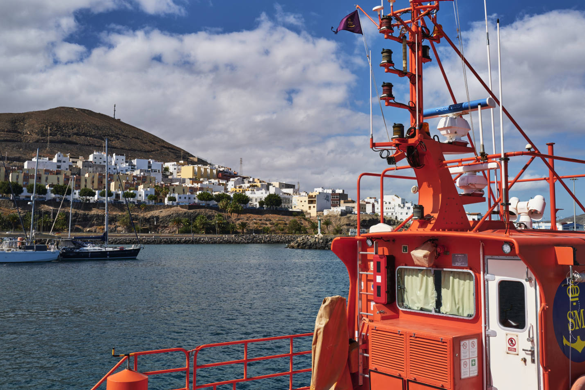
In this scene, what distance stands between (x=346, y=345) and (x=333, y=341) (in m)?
0.27

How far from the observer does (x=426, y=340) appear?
6676mm

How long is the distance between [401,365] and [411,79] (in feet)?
14.4

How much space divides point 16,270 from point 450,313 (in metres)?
66.1

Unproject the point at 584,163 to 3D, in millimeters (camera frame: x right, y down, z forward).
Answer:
(4750, -521, 8057)

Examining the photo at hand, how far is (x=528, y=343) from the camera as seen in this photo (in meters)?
6.35

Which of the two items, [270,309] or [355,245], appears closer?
[355,245]

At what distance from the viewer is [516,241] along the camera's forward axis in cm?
619

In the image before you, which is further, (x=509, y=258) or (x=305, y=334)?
(x=305, y=334)

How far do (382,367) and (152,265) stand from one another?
70.0m

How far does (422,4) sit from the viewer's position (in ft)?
26.2

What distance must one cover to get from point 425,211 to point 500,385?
8.68 ft

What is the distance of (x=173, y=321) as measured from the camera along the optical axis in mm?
31353

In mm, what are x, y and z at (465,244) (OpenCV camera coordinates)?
(2484, 707, 7179)

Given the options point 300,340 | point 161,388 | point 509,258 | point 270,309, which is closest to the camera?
point 509,258

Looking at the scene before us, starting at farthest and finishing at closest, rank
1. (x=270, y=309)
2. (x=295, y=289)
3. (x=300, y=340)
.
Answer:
(x=295, y=289) > (x=270, y=309) > (x=300, y=340)

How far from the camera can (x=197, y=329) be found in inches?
1140

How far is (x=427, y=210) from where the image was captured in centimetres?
785

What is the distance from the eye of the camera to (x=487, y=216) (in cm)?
760

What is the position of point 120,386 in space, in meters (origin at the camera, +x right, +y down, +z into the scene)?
(-2.00, 2.22, 5.91)

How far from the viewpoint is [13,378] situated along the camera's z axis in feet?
63.0

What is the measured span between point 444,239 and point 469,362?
175 cm

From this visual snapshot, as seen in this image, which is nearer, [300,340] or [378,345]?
[378,345]
